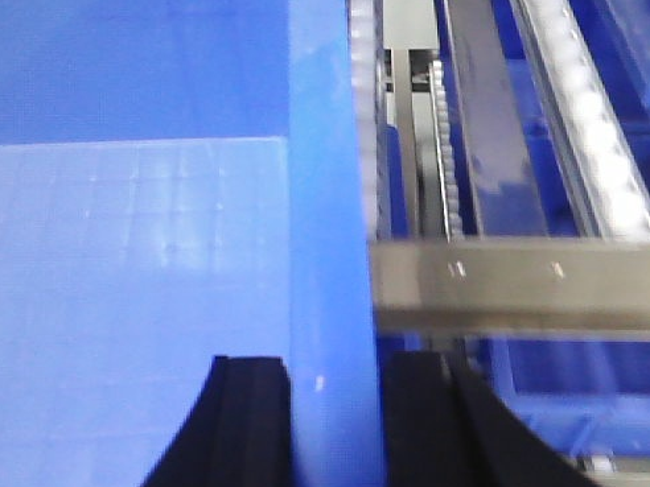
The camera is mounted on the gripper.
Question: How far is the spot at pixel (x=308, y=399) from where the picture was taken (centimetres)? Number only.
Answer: 10.6

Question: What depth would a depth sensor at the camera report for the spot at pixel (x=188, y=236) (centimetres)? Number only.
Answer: 30.8

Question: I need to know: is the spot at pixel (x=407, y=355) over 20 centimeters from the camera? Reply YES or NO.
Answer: NO

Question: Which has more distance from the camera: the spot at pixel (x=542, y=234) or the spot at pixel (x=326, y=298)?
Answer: spot at pixel (x=542, y=234)

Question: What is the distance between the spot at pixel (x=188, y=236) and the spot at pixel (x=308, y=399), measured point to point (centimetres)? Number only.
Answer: 21.3

